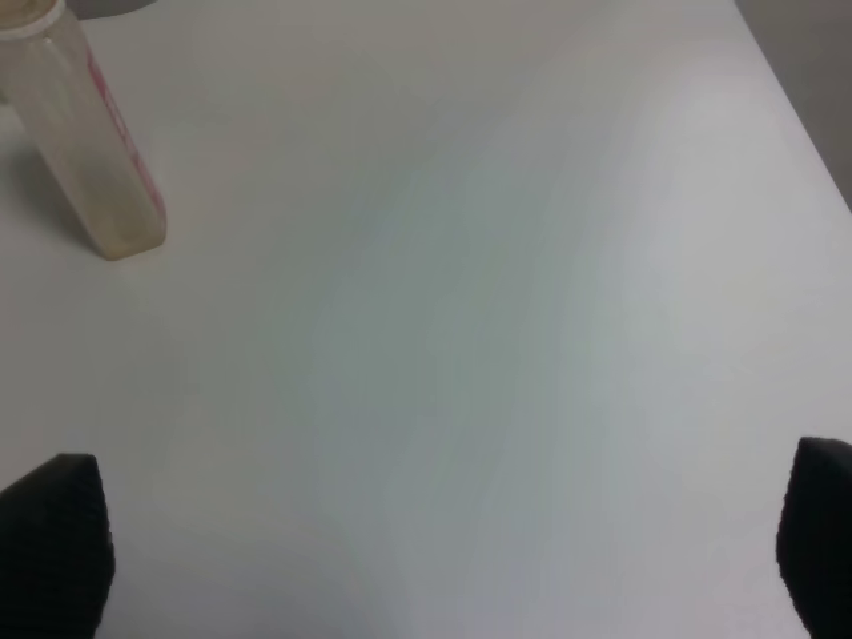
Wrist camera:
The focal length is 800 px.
1. What is the distance that the fingertips are from the bottle near (91, 147)?
About 32.2 cm
